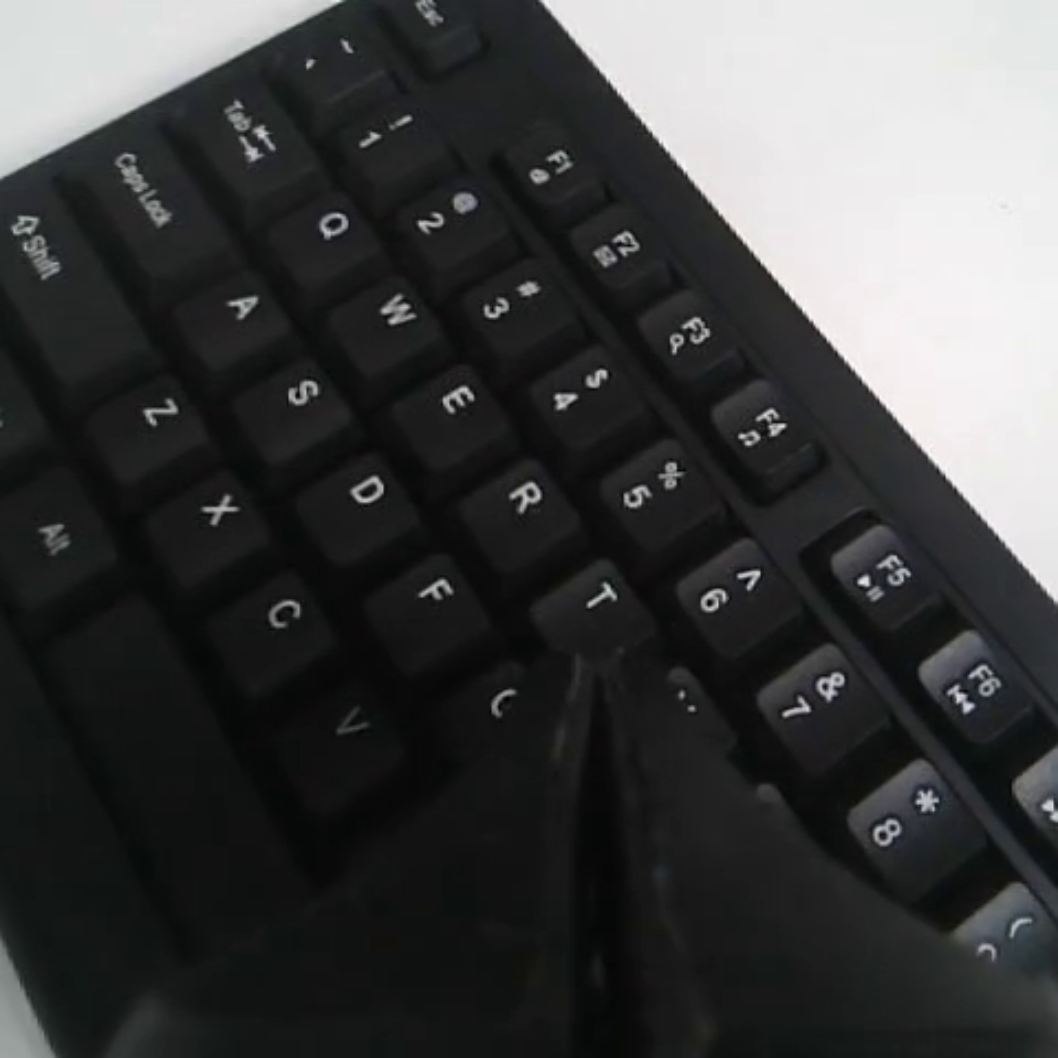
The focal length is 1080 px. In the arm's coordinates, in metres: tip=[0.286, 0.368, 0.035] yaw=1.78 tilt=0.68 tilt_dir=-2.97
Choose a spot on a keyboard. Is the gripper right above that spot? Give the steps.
Keyboard: at (358, 384)
Spot straight below the gripper: (583, 799)
Error right in the picture ~ -0.035 m
Error up in the picture ~ 0.061 m
Picture right, in the arm's axes = (cos(yaw), sin(yaw)) = (cos(1.78), sin(1.78)) = (-0.208, 0.978)
Picture up, in the arm's axes = (-sin(yaw), cos(yaw)) = (-0.978, -0.208)
Move = error right * picture right + error up * picture up = -0.035 * (-0.208, 0.978) + 0.061 * (-0.978, -0.208) = (-0.052, -0.047) m
New position = tip + move = (0.286, 0.368) + (-0.052, -0.047) = (0.234, 0.321) m
Distance to move = sqrt((-0.052)**2 + (-0.047)**2) = 0.070 m
Lined up (within 0.02 m)? 0.070 >= 0.02, so no
